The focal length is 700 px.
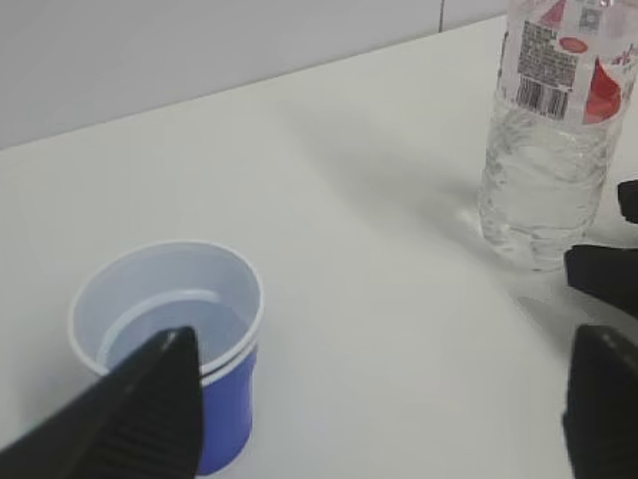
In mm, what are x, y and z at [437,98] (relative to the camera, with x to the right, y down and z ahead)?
(92, -109, 533)

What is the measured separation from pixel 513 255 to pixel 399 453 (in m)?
0.142

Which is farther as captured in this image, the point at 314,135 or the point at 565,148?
the point at 314,135

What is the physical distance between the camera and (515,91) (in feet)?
1.137

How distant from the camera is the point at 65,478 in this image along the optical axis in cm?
7.8

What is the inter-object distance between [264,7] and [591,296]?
1.010 ft

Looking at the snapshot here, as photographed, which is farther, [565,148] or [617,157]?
[617,157]

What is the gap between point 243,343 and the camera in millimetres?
260

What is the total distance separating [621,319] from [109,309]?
0.855 ft

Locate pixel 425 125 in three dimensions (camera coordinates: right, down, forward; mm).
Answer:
(78, -83, 508)

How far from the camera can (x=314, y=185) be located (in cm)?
46.2

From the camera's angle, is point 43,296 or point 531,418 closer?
point 531,418

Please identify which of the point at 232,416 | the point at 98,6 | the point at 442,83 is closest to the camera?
the point at 232,416

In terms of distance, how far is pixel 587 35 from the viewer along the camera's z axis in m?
0.305

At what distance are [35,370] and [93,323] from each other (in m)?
0.102

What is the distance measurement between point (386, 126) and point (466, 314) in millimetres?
179

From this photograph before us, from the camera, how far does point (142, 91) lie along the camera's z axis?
0.515 m

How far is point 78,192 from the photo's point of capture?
462 millimetres

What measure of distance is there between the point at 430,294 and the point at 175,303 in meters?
0.148

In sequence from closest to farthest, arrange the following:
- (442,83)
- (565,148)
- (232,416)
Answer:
(232,416)
(565,148)
(442,83)

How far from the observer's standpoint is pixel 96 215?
0.446 meters

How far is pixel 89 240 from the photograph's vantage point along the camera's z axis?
0.431m

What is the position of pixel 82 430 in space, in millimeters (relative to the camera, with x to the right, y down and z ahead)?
(-27, 22, 86)
